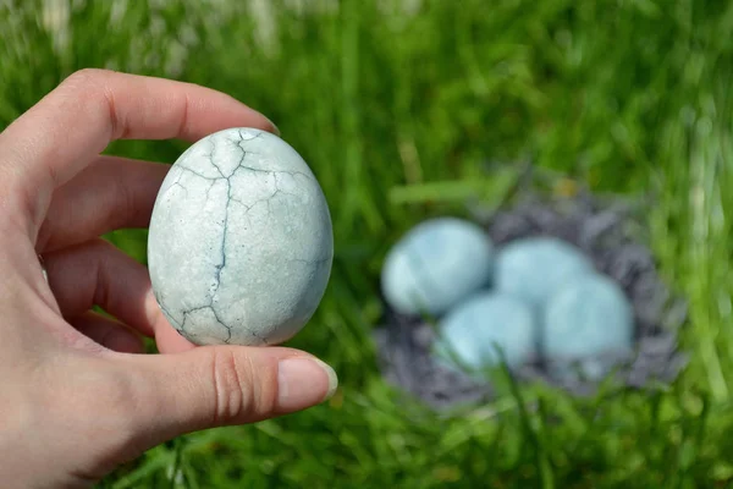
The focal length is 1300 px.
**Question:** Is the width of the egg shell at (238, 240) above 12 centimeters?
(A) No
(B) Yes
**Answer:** (A) No

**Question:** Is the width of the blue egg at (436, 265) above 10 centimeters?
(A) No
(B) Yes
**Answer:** (A) No

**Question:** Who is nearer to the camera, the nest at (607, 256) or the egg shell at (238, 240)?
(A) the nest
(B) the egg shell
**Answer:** (B) the egg shell

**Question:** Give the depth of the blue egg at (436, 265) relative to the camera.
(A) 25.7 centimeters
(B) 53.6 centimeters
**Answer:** (B) 53.6 centimeters

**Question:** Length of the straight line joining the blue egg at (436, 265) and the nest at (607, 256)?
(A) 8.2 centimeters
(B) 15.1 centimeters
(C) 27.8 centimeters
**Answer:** (A) 8.2 centimeters

